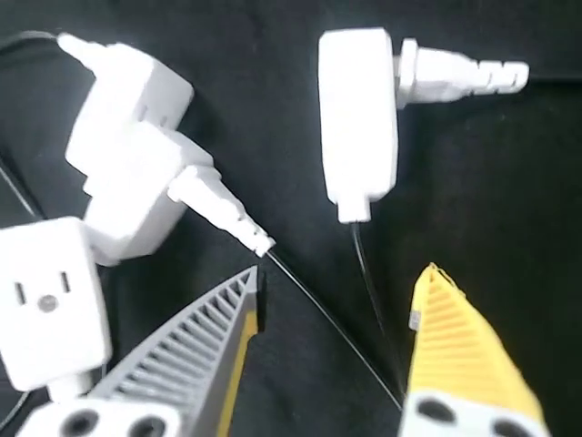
Determine the distance from the spot at pixel (27, 342) to the long white adapter at (356, 119). Use meters. Tell me briefly. -> Somewhere around 0.115m.
closer one? the spot at pixel (292, 96) / the outlet cube at (45, 301)
Answer in a sentence. -> The outlet cube at (45, 301) is closest.
What's the depth to the corded connector at (455, 74)? Use meters. Tell me briefly. -> About 0.119m.
The long white adapter at (356, 119) and the spot at pixel (416, 34): which of them is farther from the lens? Answer in a sentence. -> The more distant is the spot at pixel (416, 34).
Please give distance of the outlet cube at (45, 301) from the spot at pixel (353, 34). Use meters. Tell me briefly. -> ~0.120m
